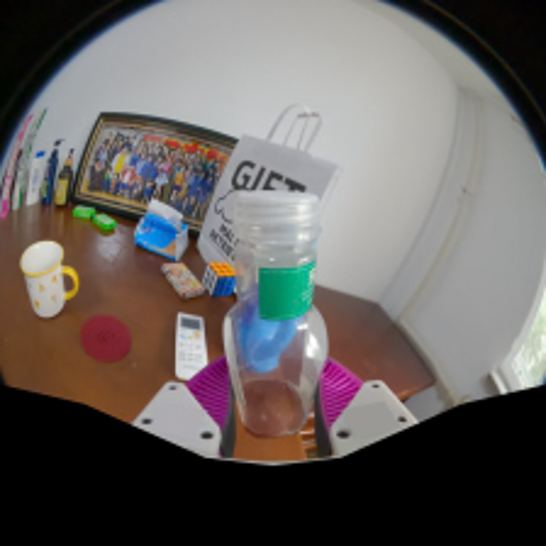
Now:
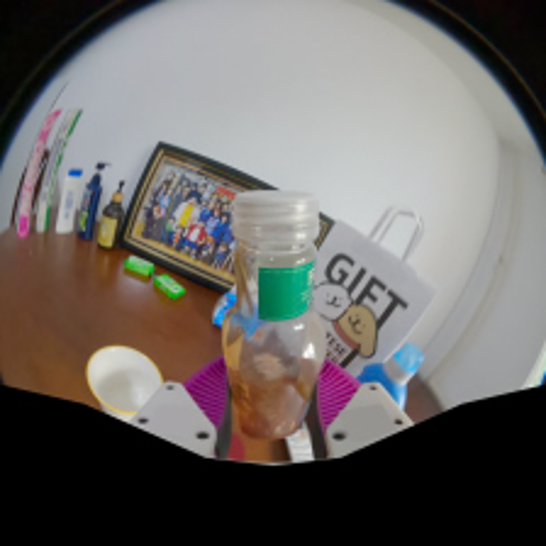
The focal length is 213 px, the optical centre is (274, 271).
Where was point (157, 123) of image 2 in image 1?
[102, 100]
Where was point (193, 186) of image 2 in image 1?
[126, 139]
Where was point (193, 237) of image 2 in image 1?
[126, 180]
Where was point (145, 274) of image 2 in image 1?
[87, 217]
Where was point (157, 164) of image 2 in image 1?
[98, 130]
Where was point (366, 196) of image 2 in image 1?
[287, 121]
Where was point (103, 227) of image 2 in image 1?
[58, 189]
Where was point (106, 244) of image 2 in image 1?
[60, 203]
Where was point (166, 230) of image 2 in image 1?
[105, 179]
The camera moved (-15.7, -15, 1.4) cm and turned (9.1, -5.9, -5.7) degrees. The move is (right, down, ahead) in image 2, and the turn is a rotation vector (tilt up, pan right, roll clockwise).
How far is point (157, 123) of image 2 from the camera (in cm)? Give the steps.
In image 1: (102, 100)
Lens distortion: too large to triangulate
Estimated depth ≈ 48.1 cm
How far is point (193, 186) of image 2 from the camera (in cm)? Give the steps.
In image 1: (126, 139)
Lens distortion: too large to triangulate
Estimated depth ≈ 54.8 cm
